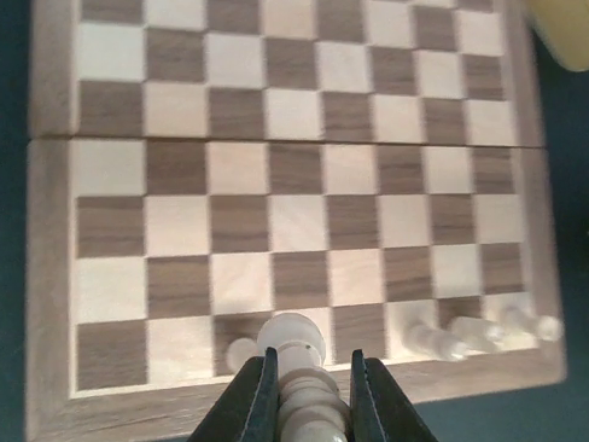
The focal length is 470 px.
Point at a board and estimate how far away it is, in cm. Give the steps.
Pixel: (285, 121)
Endpoints: (29, 188), (546, 188)
Span in pixels = 546 − 29 = 517 px
Actual span ≈ 28.7 cm
Depth = focal length × actual span ÷ span in pixels = 470 × 28.7 ÷ 517 = 26.1 cm
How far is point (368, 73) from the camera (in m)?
0.271
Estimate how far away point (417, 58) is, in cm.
28.1
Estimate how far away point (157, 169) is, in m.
0.233
